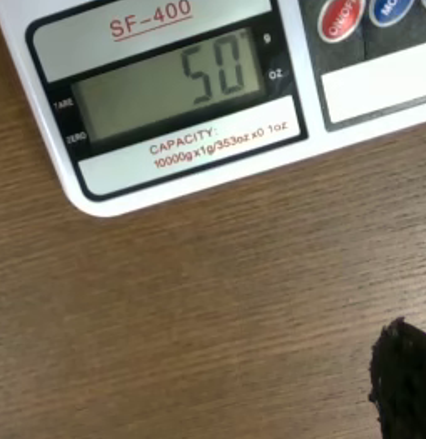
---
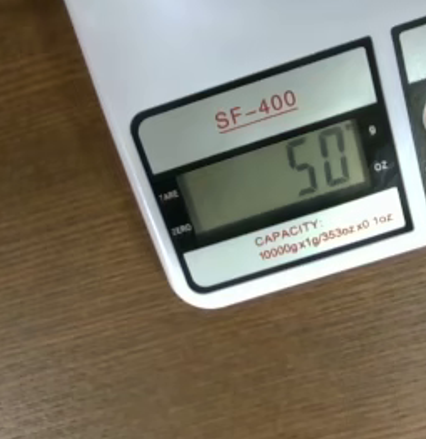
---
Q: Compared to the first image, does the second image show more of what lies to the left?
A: yes
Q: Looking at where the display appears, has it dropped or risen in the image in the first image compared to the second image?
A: risen
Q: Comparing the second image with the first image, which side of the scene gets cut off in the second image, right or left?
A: right
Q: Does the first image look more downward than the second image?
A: yes
